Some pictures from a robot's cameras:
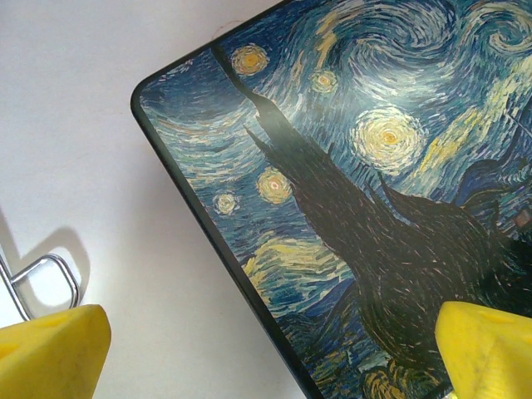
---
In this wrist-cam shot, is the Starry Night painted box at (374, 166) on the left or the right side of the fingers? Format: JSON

{"result": "right"}

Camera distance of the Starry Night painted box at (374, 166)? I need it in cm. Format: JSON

{"result_cm": 14.0}

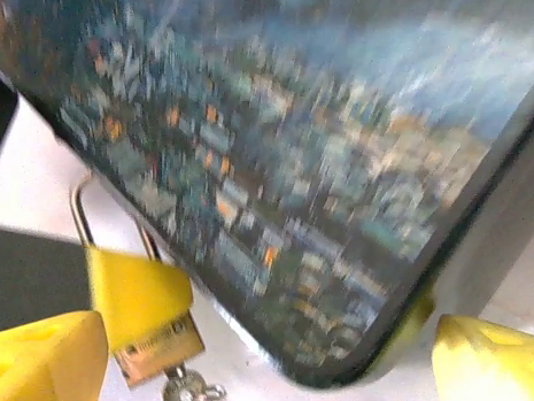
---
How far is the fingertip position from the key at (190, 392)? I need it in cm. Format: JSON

{"result_cm": 8.5}

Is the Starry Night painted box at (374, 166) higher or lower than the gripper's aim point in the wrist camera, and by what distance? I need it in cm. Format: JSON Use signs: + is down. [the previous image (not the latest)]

{"down_cm": -2.2}

